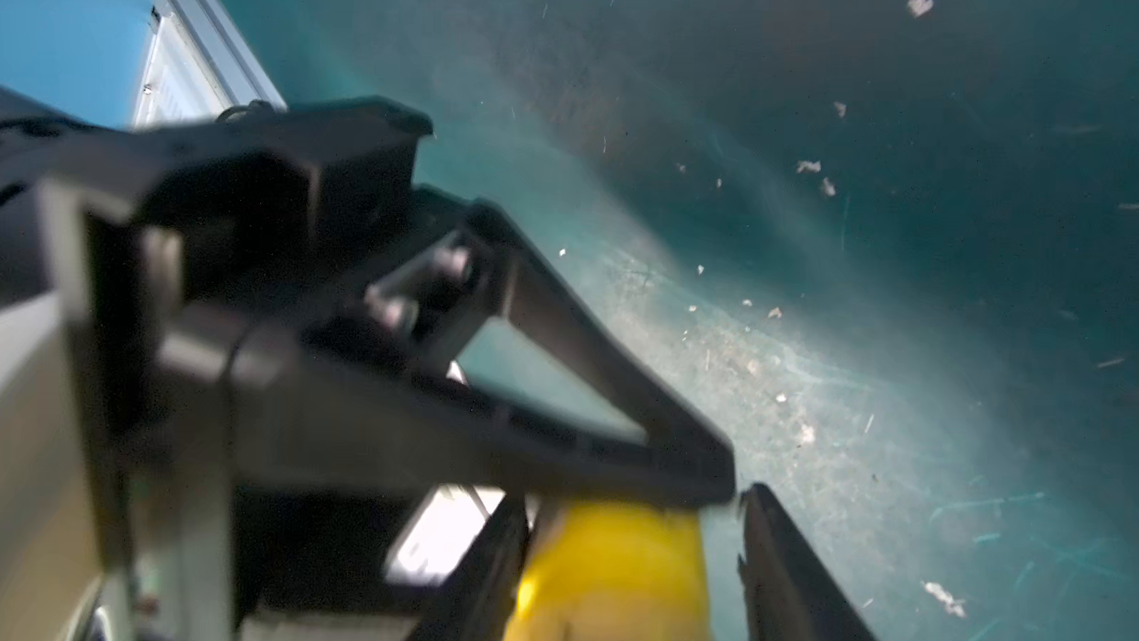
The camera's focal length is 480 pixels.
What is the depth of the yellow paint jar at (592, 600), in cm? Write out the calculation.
True size ≈ 3.2 cm
Edges: (515, 600), (708, 600)
Size in the image = 708 - 515 = 193 px
Distance from the camera = focal length · true size / size in the image = 480 · 3.2 / 193 = 8.0 cm
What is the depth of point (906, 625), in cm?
17.0
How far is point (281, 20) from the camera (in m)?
0.337
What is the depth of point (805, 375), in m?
0.182
